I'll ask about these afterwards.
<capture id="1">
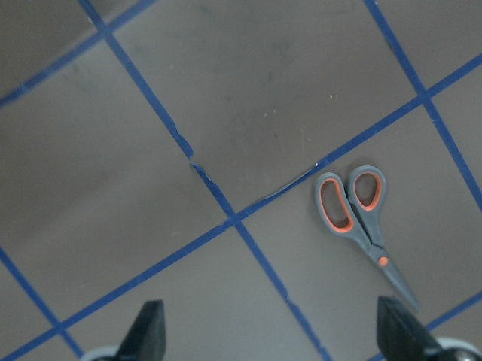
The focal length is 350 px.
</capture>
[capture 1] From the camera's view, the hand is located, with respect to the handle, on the left.
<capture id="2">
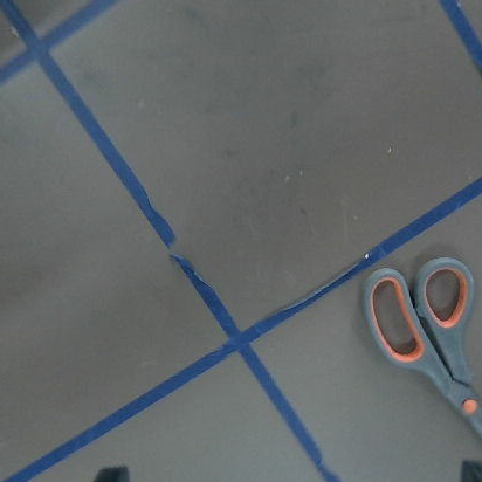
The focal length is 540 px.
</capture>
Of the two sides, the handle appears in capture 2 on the right.
